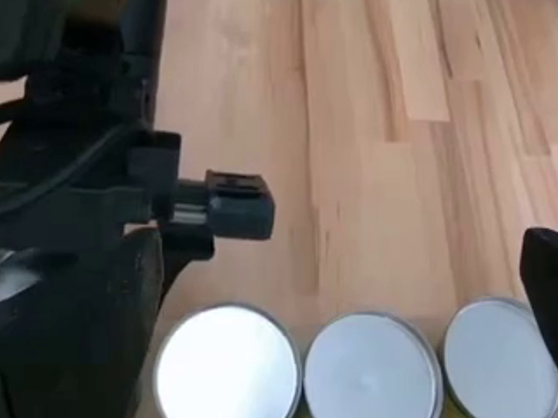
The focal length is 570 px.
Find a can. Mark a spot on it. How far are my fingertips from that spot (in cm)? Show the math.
Where the fingertips would meet: at (352, 247), depth ~ 10.9 cm
Can: at (229, 363), depth ~ 26.0 cm
Forward = object depth - fingertip depth = 26.0 - 10.9 = 15.1 cm
Right of the fingertips ~ -4.2 cm
Down from the fingertips ~ 8.0 cm
Distance = sqrt(forward**2 + right**2 + down**2) = sqrt(15.1**2 + (-4.2)**2 + 8.0**2) = 17.6 cm
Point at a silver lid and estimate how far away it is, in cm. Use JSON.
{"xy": [501, 371], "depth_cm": 28.1}
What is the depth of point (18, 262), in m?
0.25
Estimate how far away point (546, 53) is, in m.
0.59
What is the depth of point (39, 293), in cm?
7.3
